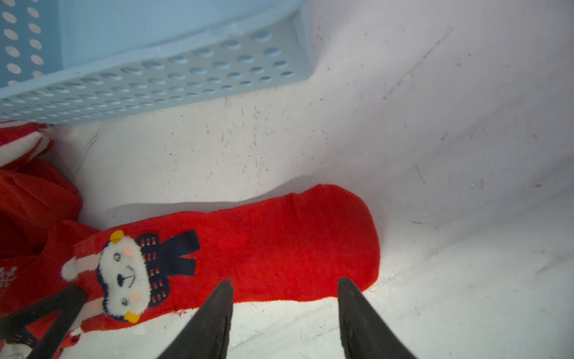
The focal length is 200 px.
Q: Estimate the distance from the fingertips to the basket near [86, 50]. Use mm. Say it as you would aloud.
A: Two hundred eighty-seven millimetres
